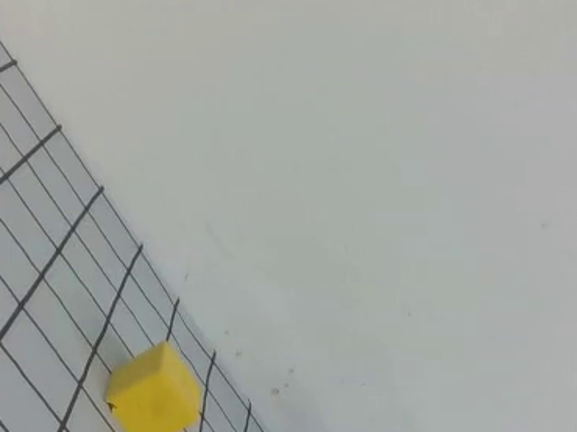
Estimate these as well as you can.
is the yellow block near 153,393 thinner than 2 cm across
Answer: No.
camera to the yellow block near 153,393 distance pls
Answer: About 18.4 in.
